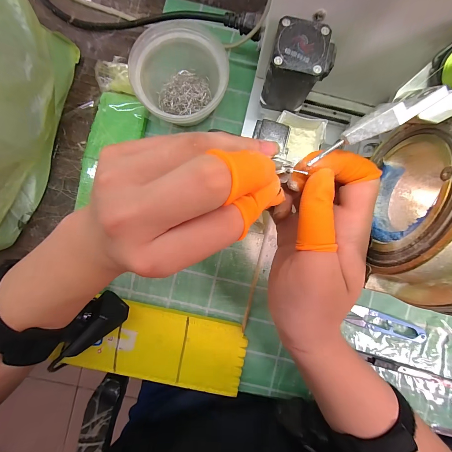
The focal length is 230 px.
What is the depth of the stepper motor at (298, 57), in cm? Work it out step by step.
Edges: (312, 20), (289, 111)
Physical size: about 8.3 cm
Size in the image = sqrt((312 - 289)^2 + (111 - 20)^2) = 94 px
Distance from the camera = focal length * physical size / size in the image = 230 * 8.3 / 94 = 20.3 cm
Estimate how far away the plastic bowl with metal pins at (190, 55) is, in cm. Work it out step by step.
Edges: (178, 20), (178, 125)
Physical size: about 11.7 cm
Size in the image = 125 - 20 = 105 px
Distance from the camera = focal length * physical size / size in the image = 230 * 11.7 / 105 = 25.6 cm
